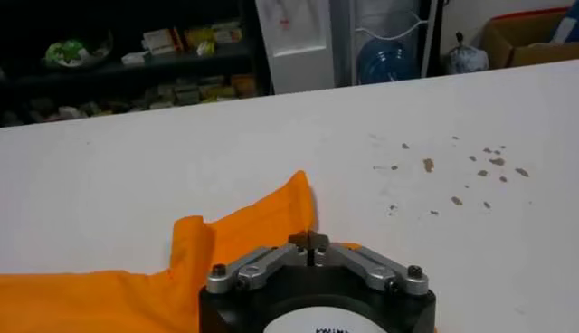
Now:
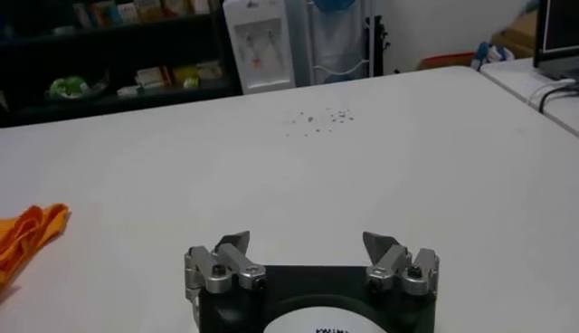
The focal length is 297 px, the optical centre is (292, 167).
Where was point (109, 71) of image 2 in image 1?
[112, 34]
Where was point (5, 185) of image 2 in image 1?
out of view
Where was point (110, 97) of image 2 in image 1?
[115, 65]
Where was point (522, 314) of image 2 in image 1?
out of view
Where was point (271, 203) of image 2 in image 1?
out of view
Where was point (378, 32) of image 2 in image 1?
out of view
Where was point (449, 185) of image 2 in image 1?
out of view
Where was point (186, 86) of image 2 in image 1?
[200, 53]
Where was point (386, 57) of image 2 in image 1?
[447, 15]
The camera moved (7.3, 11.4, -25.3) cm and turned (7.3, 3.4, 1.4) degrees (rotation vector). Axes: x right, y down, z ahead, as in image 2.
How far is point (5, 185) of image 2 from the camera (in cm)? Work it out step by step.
Same point in image 1: out of view, so can't triangulate
Estimated depth ≈ 47.8 cm
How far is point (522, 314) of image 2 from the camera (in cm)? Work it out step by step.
Same point in image 1: out of view, so can't triangulate
Estimated depth ≈ 22.0 cm
